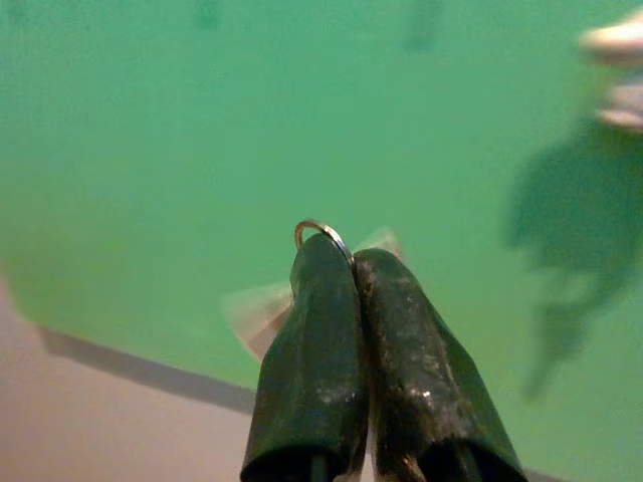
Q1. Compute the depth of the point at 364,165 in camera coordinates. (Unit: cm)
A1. Around 19.8 centimetres.

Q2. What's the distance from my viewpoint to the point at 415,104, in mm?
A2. Around 179 millimetres.

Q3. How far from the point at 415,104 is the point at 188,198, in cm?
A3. Around 14.1 centimetres.

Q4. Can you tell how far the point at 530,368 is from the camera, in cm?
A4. Around 22.3 centimetres.

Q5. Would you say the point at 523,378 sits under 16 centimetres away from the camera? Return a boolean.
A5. False

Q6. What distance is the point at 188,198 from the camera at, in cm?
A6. Around 24.3 centimetres.

